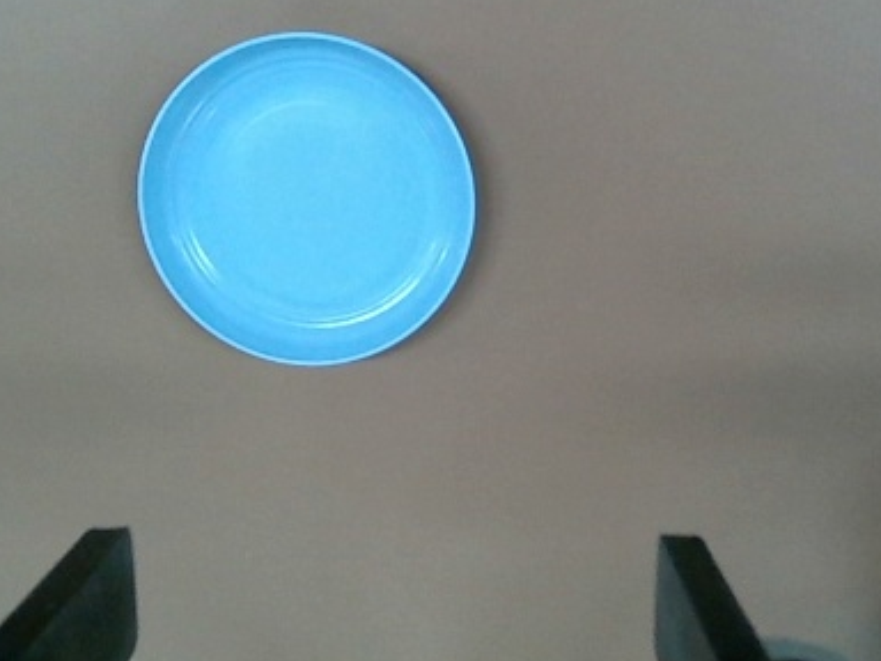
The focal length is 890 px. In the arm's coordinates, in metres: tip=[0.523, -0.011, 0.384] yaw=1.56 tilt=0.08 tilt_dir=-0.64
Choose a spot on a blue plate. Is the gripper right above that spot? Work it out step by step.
Blue plate: at (306, 173)
Where the gripper would land: (467, 220)
Offset right in the image ≈ -0.097 m
Offset up in the image ≈ 0.028 m
Image right, in the arm's axes = (cos(yaw), sin(yaw)) = (cos(1.56), sin(1.56)) = (0.011, 1.000)
Image up, in the arm's axes = (-sin(yaw), cos(yaw)) = (-1.000, 0.011)
Move = offset right × image right + offset up × image up = -0.097 × (0.011, 1.000) + 0.028 × (-1.000, 0.011) = (-0.029, -0.097) m
Goal = tip + move = (0.523, -0.011) + (-0.029, -0.097) = (0.494, -0.108) m
Distance to move = √((-0.029)² + (-0.097)²) = 0.101 m
Lined up (within 0.02 m)? 0.101 ≥ 0.02, so no
